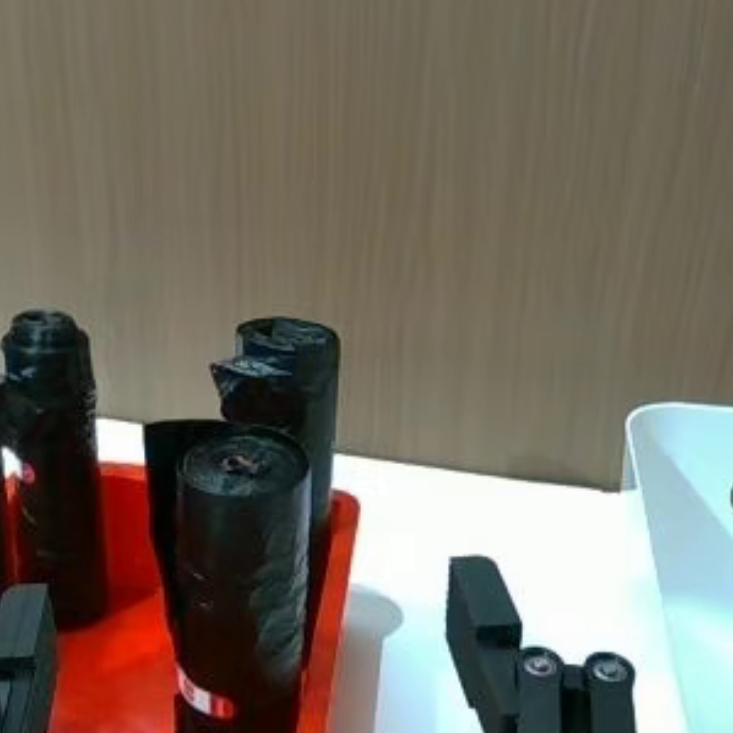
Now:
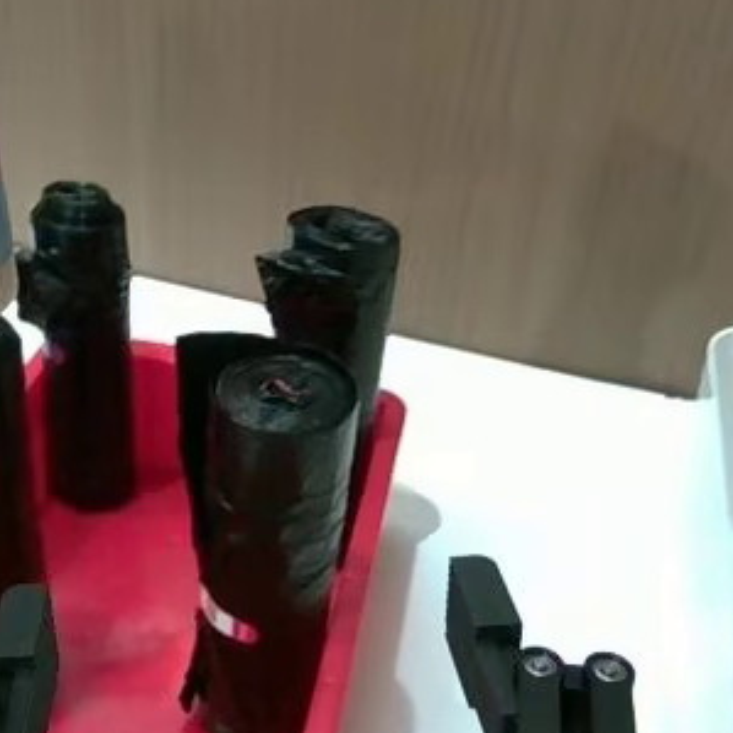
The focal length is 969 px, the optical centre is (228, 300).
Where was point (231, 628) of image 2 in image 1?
[209, 705]
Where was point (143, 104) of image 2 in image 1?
[97, 253]
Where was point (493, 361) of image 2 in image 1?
[440, 472]
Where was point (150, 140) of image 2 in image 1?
[105, 286]
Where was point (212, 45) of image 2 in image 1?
[158, 195]
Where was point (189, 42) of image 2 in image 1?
[137, 194]
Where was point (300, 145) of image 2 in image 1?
[244, 281]
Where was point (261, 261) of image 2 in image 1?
[214, 368]
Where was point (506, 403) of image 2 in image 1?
[455, 508]
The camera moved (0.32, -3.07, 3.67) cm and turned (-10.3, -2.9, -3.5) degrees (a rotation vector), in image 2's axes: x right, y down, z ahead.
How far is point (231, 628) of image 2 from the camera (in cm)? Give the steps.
Same point in image 1: (209, 705)
Lens distortion: small
Corrected for the turn = (209, 705) rotated by (10.3, 2.9, 3.5) degrees = (240, 512)
Parallax in y = 512 - 628 = -116 px
Pixels from centre = 512 - 300 = 212 px
Depth = (focal length * move down - pixels from centre * move ahead) / parallax = (969 * (-3.07) - 212 * 3.67) / (-116) = (-2974.83 - 778.04) / (-116) = -3752.87 / (-116) = 32.4 cm
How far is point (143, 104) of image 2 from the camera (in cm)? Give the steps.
Same point in image 1: (97, 253)
Lens distortion: small
Corrected for the turn = (97, 253) rotated by (10.3, 2.9, 3.5) degrees = (153, 69)
Parallax in y = 69 - 104 = -35 px
Pixels from centre = 69 - 300 = -231 px
Depth = (focal length * move down - pixels from centre * move ahead) / parallax = (969 * (-3.07) - (-231) * 3.67) / (-35) = (-2974.83 - (-847.77)) / (-35) = -2127.06 / (-35) = 60.8 cm
